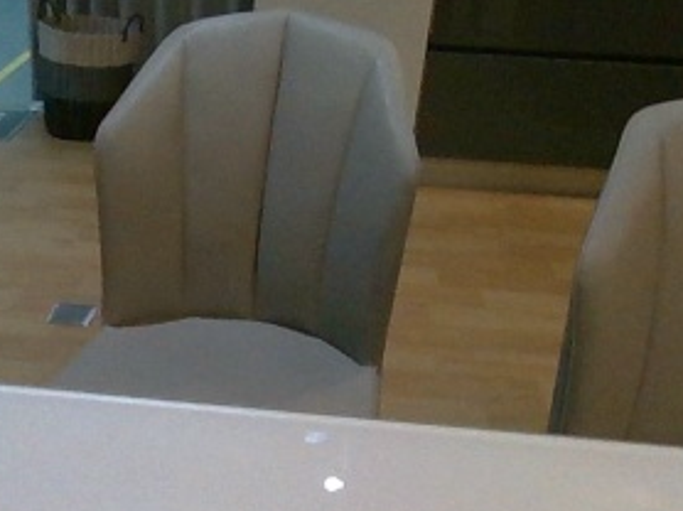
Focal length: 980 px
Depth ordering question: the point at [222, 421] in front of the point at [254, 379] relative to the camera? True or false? True
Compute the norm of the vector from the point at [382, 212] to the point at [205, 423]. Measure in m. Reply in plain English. roughly 0.68 meters
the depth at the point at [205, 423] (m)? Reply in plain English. Maybe 0.78 meters.
